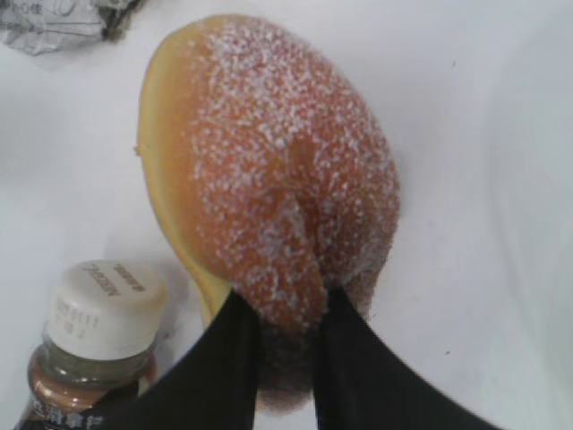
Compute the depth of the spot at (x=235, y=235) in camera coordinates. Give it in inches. It's roughly 3.6 in from the lens.
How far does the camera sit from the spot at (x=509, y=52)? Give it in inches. Roughly 5.7 in.
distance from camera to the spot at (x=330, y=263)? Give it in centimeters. The camera is 10.3 cm from the spot at (x=330, y=263).
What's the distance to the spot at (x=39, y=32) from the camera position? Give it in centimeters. I'd say 14.9 cm.
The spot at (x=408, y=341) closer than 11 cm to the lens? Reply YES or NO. NO.
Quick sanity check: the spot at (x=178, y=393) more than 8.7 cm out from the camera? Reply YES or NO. NO.
